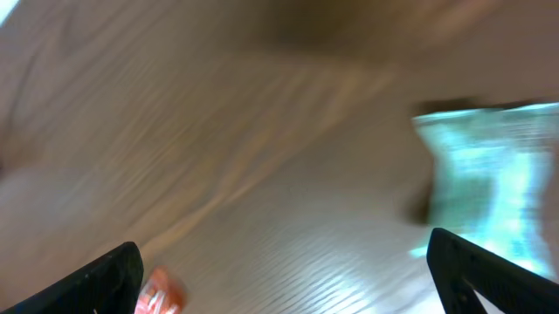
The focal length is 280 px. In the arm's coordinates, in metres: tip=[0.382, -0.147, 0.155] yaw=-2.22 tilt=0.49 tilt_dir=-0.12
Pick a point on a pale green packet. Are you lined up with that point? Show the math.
Pale green packet: pixel (487, 143)
Going straight down, the gripper lands at: (325, 193)
Gap right in the image ≈ 0.125 m
Gap up in the image ≈ 0.044 m
Image right, in the arm's axes = (cos(yaw), sin(yaw)) = (cos(-2.22), sin(-2.22)) = (-0.605, -0.797)
Image up, in the arm's axes = (-sin(yaw), cos(yaw)) = (0.797, -0.605)
Move = gap right × image right + gap up × image up = 0.125 × (-0.605, -0.797) + 0.044 × (0.797, -0.605) = (-0.041, -0.126) m
Target = tip + move = (0.382, -0.147) + (-0.041, -0.126) = (0.341, -0.273) m
Length of the move = √((-0.041)² + (-0.126)²) = 0.133 m
Lined up (within 0.02 m)? 0.133 ≥ 0.02, so no
